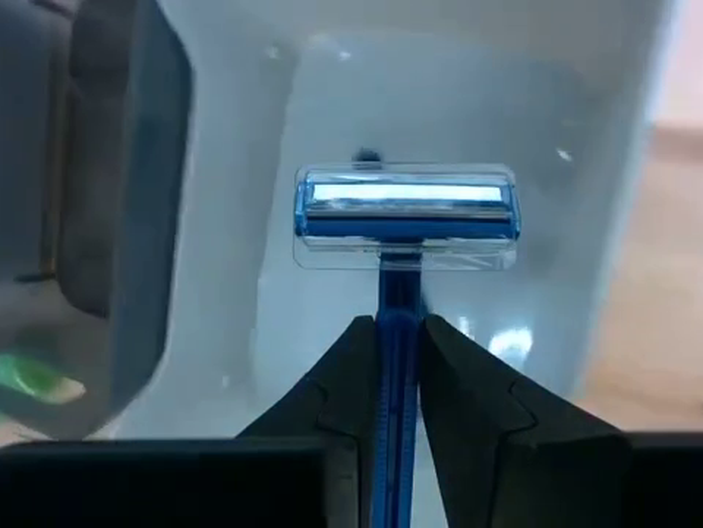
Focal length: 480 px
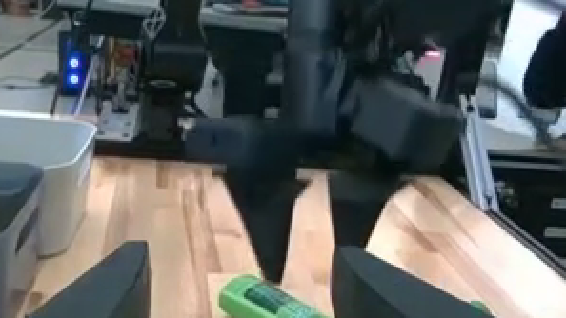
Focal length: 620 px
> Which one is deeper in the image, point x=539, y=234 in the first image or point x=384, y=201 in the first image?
In terms of distance to the camera, between point x=384, y=201 in the first image and point x=539, y=234 in the first image the larger belongs to point x=539, y=234 in the first image.
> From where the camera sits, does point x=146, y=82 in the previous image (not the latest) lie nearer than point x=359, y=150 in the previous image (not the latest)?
Yes
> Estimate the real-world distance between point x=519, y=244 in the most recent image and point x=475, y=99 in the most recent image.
The real-world distance between point x=519, y=244 in the most recent image and point x=475, y=99 in the most recent image is approximately 24.0 centimetres.
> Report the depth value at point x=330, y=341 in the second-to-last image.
The range from the camera to point x=330, y=341 in the second-to-last image is 21.9 centimetres.
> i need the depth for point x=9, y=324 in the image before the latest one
From the lens, point x=9, y=324 in the image before the latest one is about 24.5 centimetres away.
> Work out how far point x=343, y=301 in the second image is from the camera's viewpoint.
The distance from the camera to point x=343, y=301 in the second image is 10.1 centimetres.
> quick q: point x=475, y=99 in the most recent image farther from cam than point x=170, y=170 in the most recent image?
Yes
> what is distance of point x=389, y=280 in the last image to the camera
Judging by eye, point x=389, y=280 in the last image is 9.2 centimetres from the camera.
